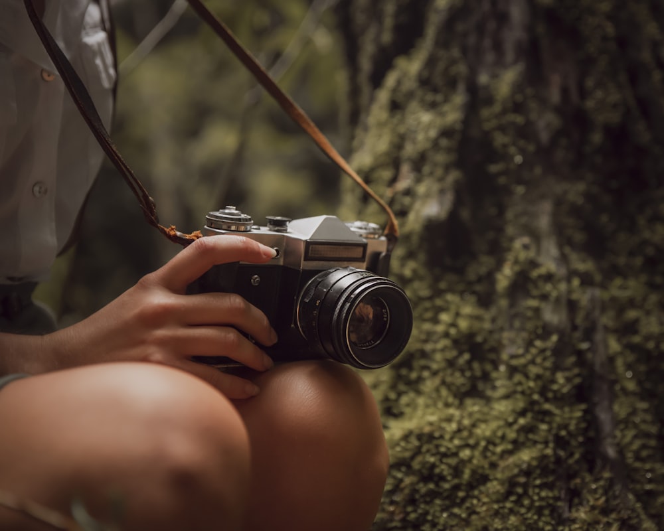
A gripper closing on the camera lens at pixel [356, 316] needs an opening of about 56 mm.
Tip to tip, the black and silver camera at pixel [317, 288] measures about 142 mm.
From where the picture was taken, the camera lens at pixel [356, 316] is about 593 mm away.
The vector from the camera lens at pixel [356, 316] to the black and silver camera at pixel [317, 288] has a length of 30 mm.
